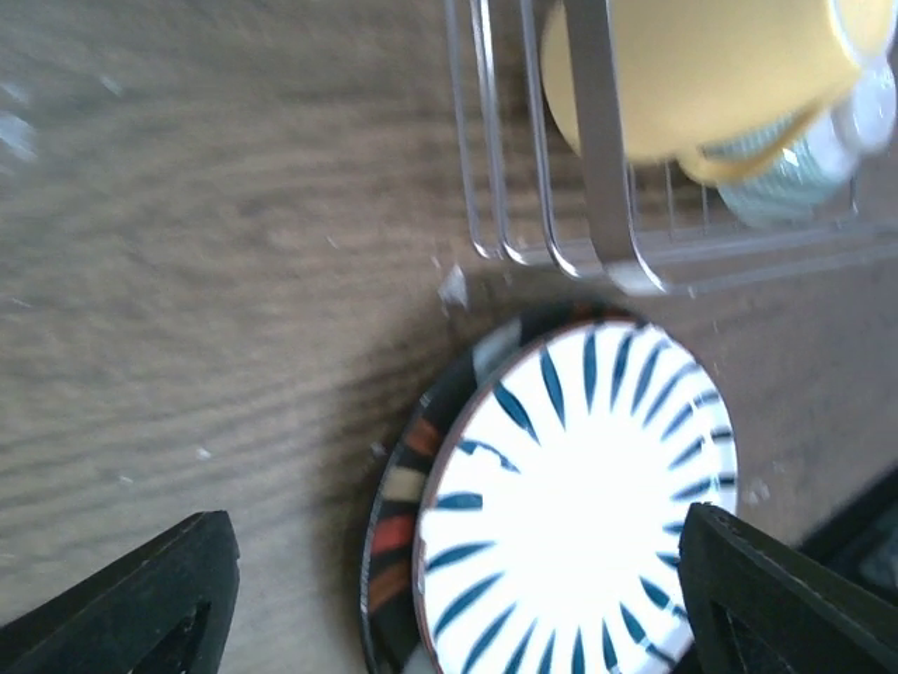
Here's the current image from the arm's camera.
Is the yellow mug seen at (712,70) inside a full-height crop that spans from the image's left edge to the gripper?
no
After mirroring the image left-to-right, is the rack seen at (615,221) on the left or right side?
left
